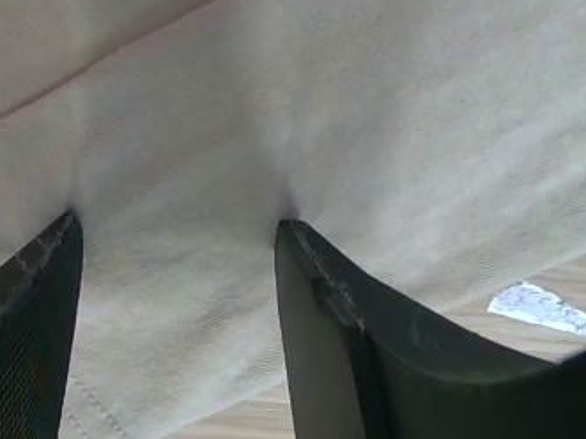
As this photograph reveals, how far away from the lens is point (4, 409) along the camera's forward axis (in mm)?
87

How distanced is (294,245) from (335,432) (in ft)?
0.139

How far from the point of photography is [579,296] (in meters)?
0.183

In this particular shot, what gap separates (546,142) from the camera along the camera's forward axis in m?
0.148

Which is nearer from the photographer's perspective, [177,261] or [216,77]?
[216,77]

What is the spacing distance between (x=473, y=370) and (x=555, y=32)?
8.3 cm

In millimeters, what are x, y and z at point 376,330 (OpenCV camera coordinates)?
(10, 14, 91)

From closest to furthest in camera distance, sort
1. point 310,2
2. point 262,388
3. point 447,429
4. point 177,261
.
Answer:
point 447,429 → point 310,2 → point 177,261 → point 262,388

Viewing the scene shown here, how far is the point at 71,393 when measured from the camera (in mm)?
175

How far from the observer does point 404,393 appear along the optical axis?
0.069 metres

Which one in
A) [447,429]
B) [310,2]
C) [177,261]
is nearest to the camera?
[447,429]

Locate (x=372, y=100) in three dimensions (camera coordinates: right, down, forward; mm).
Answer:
(15, -23, 137)

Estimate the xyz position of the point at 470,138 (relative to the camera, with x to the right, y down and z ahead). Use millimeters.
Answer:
(35, -17, 146)

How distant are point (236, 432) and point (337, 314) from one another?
0.118m

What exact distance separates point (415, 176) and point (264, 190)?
0.031m

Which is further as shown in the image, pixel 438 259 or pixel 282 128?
pixel 438 259

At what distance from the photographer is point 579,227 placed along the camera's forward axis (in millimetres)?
165

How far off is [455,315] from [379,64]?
0.076 metres

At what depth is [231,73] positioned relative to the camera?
12.8 centimetres

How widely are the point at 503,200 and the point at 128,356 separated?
0.094 meters

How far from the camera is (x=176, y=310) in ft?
0.533

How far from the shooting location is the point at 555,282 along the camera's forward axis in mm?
179

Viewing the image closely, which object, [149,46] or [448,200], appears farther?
[448,200]
